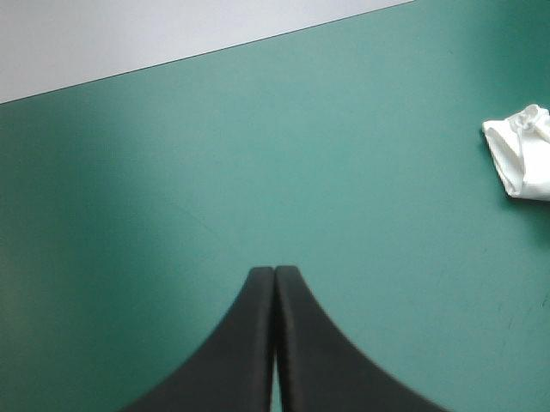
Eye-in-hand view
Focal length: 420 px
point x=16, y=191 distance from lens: 51.1 cm
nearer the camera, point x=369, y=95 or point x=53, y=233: point x=53, y=233
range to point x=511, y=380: 42.0 cm
